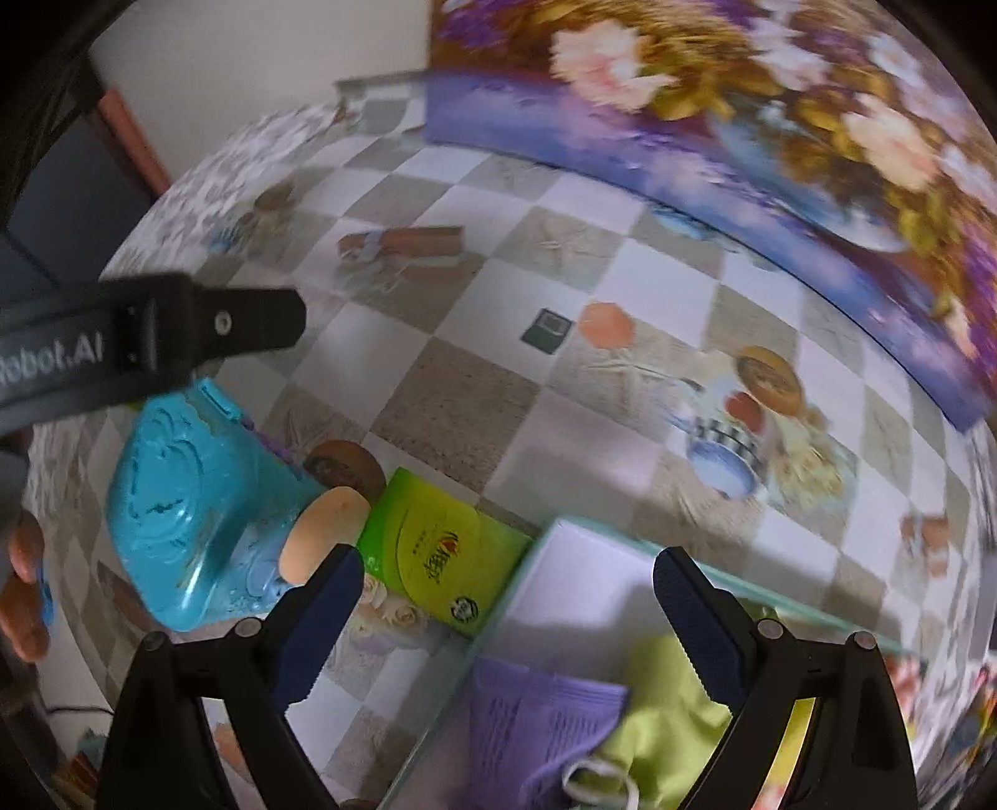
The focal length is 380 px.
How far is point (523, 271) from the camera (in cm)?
21.1
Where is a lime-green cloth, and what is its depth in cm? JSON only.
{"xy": [673, 736], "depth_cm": 10.5}
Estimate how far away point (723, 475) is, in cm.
17.0
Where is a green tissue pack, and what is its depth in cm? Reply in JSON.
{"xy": [437, 555], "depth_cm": 14.5}
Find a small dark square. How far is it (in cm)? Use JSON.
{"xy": [546, 328], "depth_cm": 19.8}
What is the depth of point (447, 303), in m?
0.207
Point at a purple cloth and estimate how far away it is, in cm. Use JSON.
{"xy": [549, 717], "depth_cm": 11.6}
